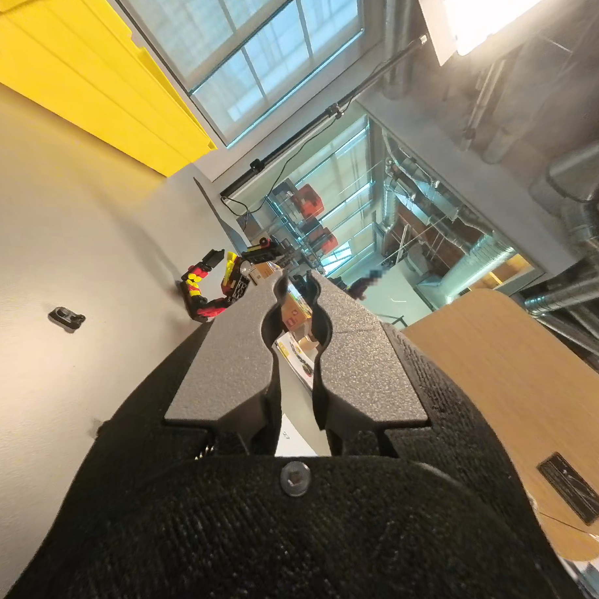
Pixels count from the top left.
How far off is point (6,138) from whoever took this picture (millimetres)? Approximately 190 millimetres.
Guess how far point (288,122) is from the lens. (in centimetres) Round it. Approximately 333 centimetres.
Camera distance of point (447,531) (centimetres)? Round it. Approximately 4 centimetres.
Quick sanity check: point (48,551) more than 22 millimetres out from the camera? Yes.
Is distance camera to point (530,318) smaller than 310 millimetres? No.
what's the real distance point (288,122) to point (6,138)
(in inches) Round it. Approximately 150 inches.
